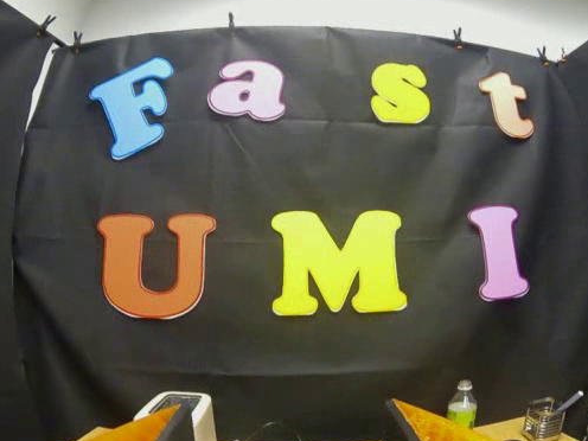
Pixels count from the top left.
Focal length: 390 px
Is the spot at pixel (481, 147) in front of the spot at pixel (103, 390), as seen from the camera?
No

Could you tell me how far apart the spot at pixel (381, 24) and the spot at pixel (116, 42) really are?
~979 millimeters

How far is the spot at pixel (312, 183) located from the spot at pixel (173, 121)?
~459 millimeters

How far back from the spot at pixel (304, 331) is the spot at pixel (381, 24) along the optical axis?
~344 millimeters

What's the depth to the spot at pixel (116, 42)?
~1113 millimeters

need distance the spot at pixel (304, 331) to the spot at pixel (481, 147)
~784 millimeters

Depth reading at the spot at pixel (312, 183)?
~1009 millimeters

